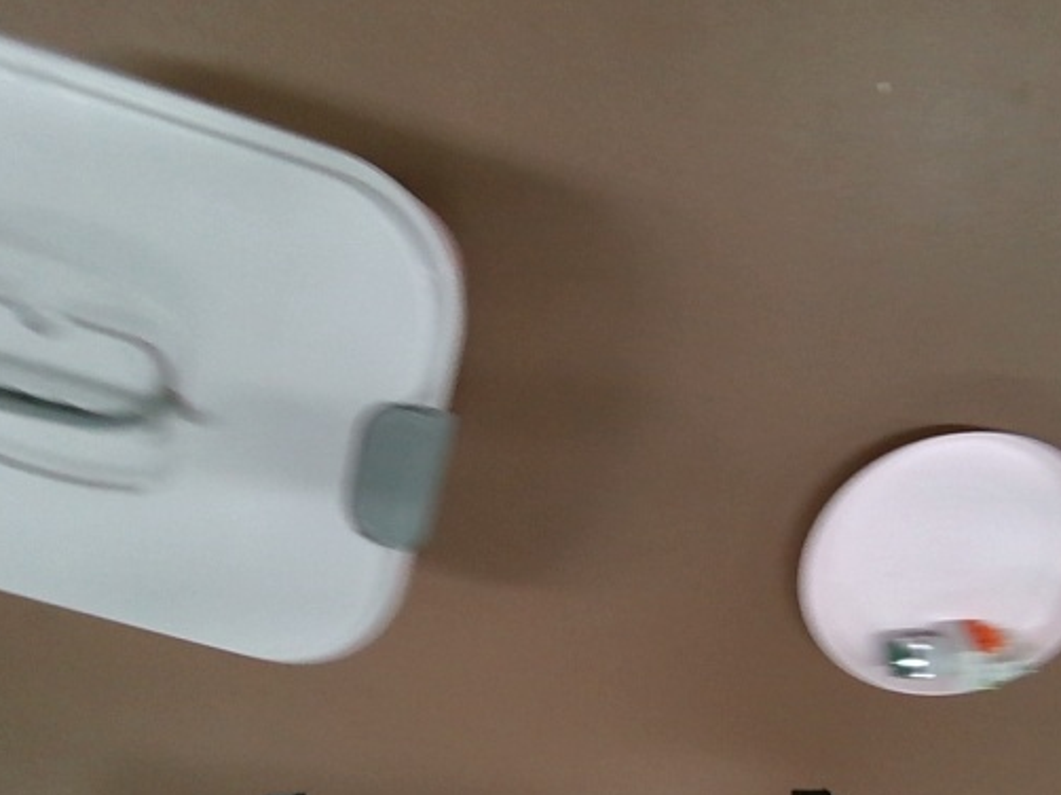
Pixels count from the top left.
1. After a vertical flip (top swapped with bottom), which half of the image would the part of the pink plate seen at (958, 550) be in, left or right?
right
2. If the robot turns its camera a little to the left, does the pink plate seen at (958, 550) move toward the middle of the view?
no
